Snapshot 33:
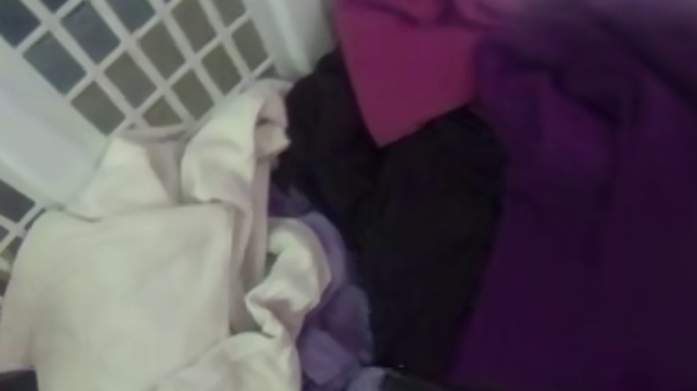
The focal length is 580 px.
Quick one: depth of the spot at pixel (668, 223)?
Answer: ~0.231 m
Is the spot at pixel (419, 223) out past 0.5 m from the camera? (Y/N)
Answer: N
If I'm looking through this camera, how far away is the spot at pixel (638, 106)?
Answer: ~0.255 m
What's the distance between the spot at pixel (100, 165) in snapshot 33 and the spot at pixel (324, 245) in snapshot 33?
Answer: ~0.124 m
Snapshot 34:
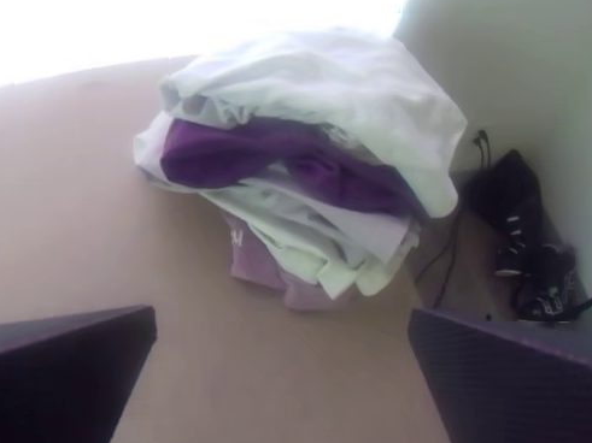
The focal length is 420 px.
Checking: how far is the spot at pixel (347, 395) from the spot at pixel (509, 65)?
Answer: ~1.105 m
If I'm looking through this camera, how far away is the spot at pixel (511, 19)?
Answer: ~0.894 m
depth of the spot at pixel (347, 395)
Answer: ~0.357 m
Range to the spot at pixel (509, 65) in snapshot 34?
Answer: ~1.055 m
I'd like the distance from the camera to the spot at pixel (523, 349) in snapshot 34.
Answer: ~0.062 m
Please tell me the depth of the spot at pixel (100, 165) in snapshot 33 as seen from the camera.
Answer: ~0.277 m
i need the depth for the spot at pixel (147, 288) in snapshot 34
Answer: ~0.373 m
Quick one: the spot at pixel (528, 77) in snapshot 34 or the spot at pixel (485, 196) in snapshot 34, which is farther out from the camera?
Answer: the spot at pixel (485, 196) in snapshot 34
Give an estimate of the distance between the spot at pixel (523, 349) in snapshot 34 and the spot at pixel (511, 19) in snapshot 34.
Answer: ~1.132 m
